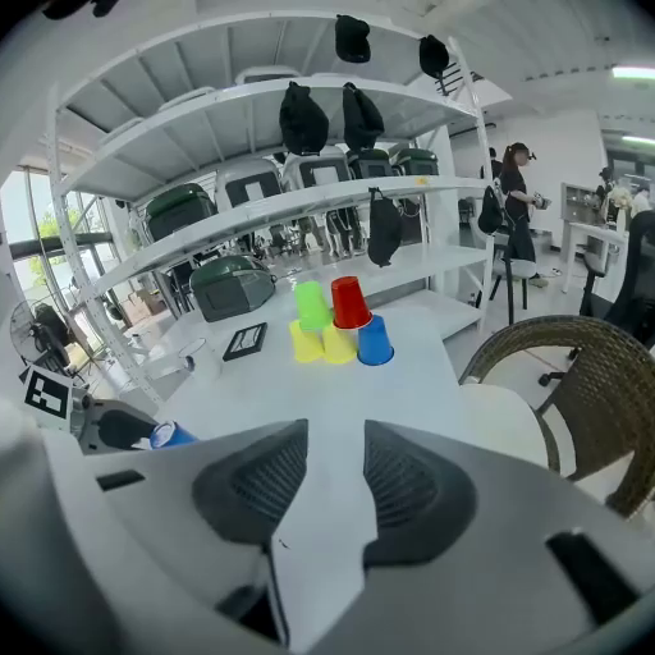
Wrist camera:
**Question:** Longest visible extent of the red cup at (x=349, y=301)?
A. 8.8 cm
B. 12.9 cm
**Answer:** A. 8.8 cm

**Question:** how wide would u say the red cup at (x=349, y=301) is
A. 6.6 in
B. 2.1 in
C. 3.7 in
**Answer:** B. 2.1 in

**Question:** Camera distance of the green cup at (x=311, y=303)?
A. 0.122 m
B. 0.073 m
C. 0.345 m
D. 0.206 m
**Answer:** C. 0.345 m

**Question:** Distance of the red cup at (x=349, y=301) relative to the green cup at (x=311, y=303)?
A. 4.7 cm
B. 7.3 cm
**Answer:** B. 7.3 cm

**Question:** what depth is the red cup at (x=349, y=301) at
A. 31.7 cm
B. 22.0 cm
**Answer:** A. 31.7 cm

